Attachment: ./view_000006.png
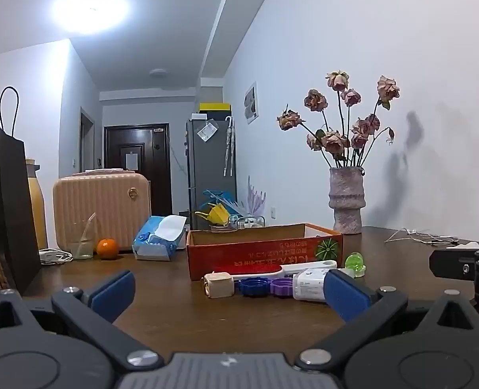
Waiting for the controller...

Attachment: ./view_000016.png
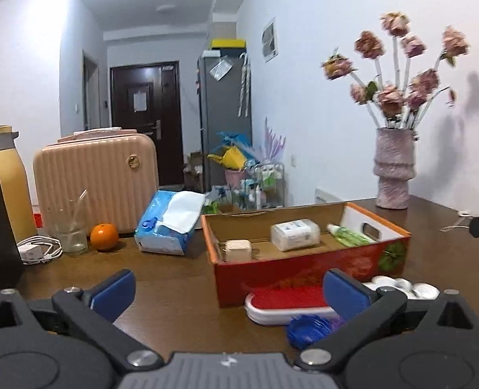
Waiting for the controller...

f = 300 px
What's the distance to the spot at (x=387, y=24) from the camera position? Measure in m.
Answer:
0.594
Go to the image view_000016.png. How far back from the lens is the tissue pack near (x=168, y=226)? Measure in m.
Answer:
0.531
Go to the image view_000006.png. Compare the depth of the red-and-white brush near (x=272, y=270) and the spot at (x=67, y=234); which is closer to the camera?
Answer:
red-and-white brush near (x=272, y=270)
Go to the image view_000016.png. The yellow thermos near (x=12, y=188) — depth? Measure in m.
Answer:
0.576
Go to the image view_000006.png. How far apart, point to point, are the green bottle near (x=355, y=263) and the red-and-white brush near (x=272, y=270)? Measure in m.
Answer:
0.149
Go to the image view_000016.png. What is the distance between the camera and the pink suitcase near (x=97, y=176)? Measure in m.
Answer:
0.614
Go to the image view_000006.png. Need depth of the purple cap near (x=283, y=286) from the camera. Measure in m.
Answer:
0.442
